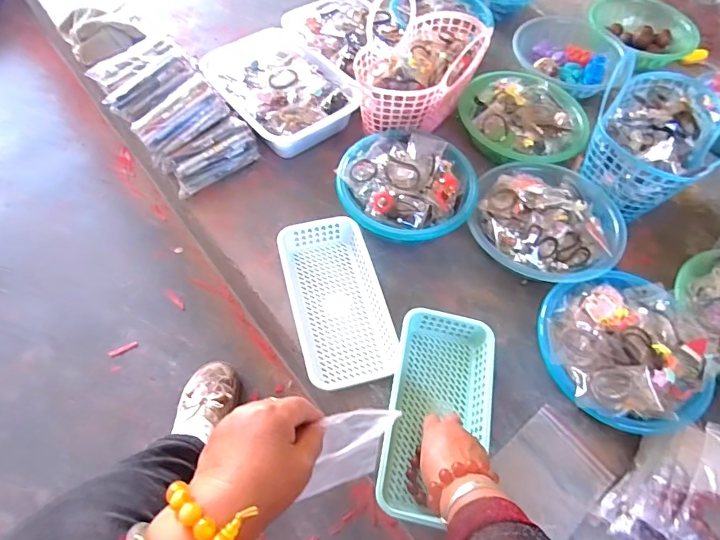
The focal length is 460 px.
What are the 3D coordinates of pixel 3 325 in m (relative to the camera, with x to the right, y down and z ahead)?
(-0.635, 0.098, 0.816)

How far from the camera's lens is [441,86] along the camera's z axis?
74.2 cm

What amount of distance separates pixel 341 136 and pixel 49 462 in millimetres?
766

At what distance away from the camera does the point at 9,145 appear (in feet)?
3.48

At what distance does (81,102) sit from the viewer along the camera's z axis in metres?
1.12

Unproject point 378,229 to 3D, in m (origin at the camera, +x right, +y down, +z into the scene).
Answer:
(0.030, -0.063, 0.721)

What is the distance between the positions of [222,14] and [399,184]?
712 mm

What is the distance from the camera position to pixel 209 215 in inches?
31.13

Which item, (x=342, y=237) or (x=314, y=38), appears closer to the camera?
(x=342, y=237)

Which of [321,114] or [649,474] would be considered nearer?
[649,474]

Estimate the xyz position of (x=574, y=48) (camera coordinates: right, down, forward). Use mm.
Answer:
(473, -488, 1012)

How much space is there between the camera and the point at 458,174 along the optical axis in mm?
777

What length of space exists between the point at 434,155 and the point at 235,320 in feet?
1.56

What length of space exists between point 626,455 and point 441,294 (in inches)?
12.99

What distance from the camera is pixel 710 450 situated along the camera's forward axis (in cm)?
52.2

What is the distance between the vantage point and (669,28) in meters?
1.09

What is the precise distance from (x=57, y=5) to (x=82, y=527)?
3.805 feet

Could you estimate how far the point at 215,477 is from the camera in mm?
303

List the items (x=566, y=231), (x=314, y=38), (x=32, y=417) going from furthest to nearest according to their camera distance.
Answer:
(x=314, y=38) → (x=32, y=417) → (x=566, y=231)

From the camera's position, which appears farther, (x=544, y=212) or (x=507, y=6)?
(x=507, y=6)

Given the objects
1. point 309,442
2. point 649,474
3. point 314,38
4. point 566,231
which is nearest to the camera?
point 309,442

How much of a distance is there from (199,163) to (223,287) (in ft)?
0.82

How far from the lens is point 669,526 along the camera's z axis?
1.556 feet
